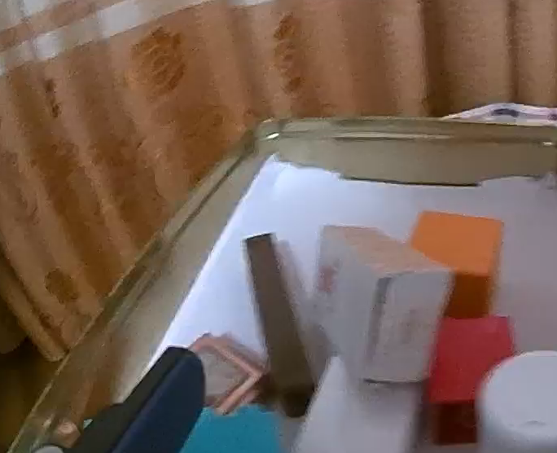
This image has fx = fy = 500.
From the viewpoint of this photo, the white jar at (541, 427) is 10.7 cm away.
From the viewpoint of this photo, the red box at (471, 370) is 15.7 cm away.
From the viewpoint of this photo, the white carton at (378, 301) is 15.6 cm away.
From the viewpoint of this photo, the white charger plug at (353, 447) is 15.5 cm away.
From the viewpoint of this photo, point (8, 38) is 67.0 cm away.
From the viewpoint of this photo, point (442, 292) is 15.6 cm away.
